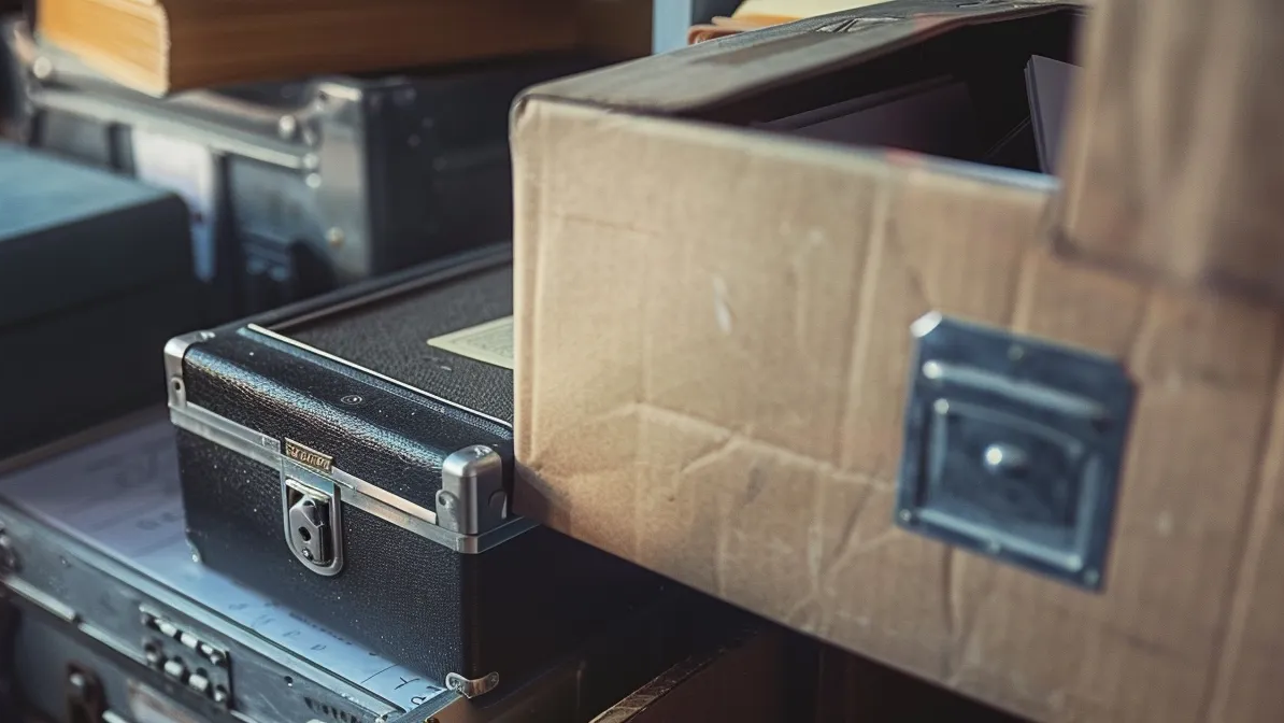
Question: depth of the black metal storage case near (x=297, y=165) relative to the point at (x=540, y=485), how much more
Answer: About 42.2 centimetres further away.

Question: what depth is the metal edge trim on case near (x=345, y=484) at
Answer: 104.8 centimetres from the camera.

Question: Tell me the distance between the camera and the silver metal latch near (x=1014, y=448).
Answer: That's 78.8 centimetres.

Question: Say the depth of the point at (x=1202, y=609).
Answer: Depth: 76.6 centimetres.

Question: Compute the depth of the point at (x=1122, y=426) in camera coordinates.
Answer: It's roughly 76.0 centimetres from the lens.

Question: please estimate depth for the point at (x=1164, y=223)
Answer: 70.8 centimetres from the camera.

